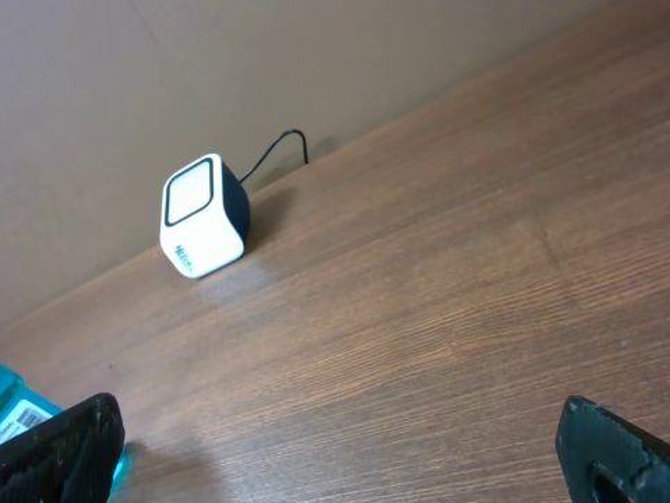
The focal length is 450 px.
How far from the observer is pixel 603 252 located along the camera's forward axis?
0.886 ft

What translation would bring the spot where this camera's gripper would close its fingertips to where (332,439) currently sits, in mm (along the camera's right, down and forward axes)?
(-2, 79, 179)

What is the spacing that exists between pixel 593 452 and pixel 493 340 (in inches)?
7.55

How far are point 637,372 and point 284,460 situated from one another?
201 millimetres

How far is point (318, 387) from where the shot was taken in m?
0.311

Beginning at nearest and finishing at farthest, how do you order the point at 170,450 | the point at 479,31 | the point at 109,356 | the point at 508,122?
the point at 170,450, the point at 508,122, the point at 109,356, the point at 479,31

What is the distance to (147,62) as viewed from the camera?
56.6 cm

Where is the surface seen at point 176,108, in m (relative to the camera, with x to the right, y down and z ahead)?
(-0.209, -0.189, 0.598)

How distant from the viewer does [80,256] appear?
0.731 metres

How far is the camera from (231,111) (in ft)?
1.973

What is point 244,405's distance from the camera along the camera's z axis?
1.096 ft

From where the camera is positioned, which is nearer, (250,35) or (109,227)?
(250,35)

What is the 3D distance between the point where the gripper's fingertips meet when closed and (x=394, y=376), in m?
0.198

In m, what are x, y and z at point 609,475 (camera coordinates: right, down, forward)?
(0.048, 0.039, 0.077)

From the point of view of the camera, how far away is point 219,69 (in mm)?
571

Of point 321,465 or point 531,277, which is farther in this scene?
point 531,277

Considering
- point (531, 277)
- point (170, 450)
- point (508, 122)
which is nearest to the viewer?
point (531, 277)

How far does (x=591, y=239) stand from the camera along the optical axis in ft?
0.924

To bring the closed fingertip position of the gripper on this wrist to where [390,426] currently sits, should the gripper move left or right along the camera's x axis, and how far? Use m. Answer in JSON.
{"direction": "right", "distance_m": 0.031}

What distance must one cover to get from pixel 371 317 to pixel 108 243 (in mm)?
548

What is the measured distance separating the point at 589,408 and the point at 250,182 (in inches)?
24.29

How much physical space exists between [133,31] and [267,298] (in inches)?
14.85

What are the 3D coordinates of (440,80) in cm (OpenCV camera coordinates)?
(13.6, -22.0, 57.8)

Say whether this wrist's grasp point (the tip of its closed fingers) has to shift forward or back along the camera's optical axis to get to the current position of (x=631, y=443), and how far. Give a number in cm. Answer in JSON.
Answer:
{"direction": "back", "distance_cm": 2.3}

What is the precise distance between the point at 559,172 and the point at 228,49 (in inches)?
16.39

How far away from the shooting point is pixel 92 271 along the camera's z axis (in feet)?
2.461

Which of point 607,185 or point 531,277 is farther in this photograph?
point 607,185
